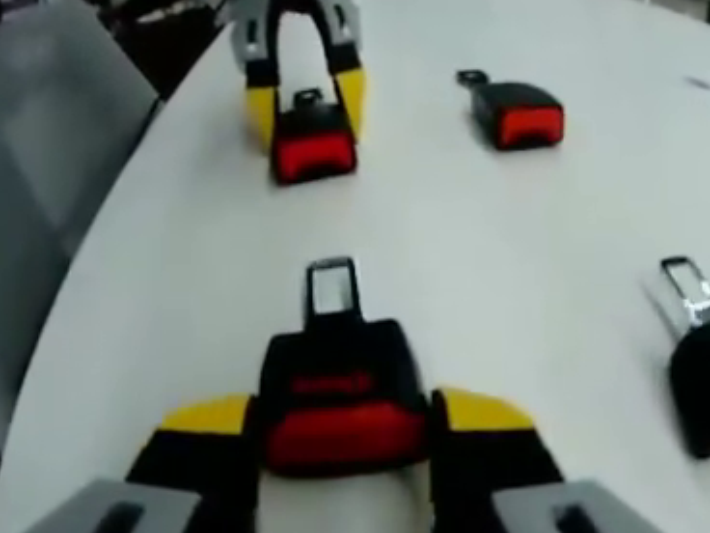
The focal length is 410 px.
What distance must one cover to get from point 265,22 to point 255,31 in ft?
0.03

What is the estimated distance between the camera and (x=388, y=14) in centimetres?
65.6

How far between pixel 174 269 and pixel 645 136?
330 millimetres

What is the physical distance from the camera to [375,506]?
0.11m

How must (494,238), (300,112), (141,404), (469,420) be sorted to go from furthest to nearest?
1. (300,112)
2. (494,238)
3. (141,404)
4. (469,420)

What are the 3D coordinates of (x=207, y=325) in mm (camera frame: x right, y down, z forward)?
(-64, 27, 170)

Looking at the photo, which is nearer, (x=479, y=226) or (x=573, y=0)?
(x=479, y=226)

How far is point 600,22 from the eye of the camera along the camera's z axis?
0.53 meters

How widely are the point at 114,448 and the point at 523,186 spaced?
235 mm

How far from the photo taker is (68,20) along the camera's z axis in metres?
0.30

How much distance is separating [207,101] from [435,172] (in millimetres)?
296

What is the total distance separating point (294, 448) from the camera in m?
0.11

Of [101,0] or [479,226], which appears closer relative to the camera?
[479,226]

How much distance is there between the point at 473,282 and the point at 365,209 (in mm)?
76

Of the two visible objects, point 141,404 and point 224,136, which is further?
point 224,136

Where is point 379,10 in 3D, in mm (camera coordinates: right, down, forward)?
(55, -505, 695)

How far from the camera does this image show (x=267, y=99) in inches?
10.19

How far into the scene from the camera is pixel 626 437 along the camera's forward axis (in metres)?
0.11

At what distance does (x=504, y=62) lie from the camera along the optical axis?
0.37 meters

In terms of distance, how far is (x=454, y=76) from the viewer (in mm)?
355

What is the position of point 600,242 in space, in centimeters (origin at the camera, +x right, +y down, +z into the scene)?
(12.0, -0.8, 17.2)

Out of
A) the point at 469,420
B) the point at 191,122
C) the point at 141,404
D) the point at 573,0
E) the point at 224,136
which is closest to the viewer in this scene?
the point at 469,420

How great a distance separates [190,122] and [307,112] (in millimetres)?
168
